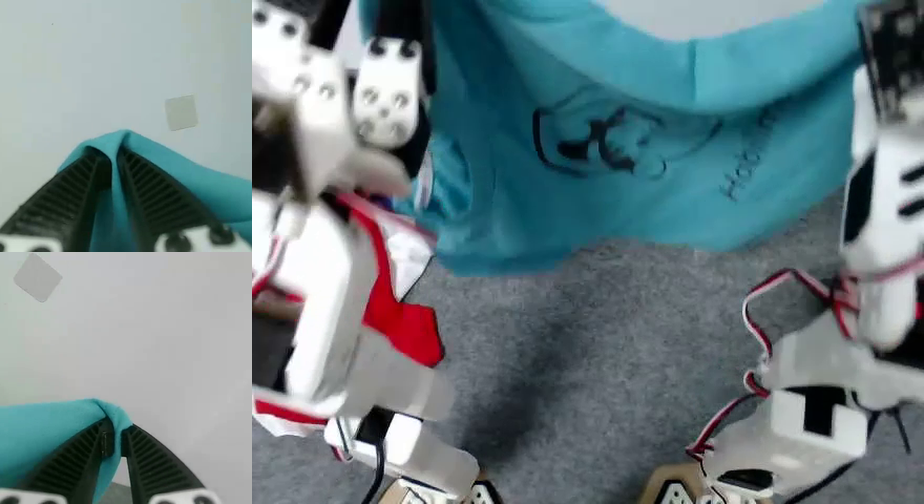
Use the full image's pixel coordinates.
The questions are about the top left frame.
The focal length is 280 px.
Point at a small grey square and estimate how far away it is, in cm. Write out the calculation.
Location: (181, 112)
Edge pixels: (178, 97), (184, 128)
Apparent size = √((184 − 178)² + (128 − 97)²) = 32 px
Actual size ≈ 5.3 cm
Distance from the camera = focal length × actual size / apparent size = 280 × 5.3 / 32 = 46.4 cm
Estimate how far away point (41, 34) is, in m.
0.41
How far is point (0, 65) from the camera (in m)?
0.40
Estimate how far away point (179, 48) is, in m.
0.47
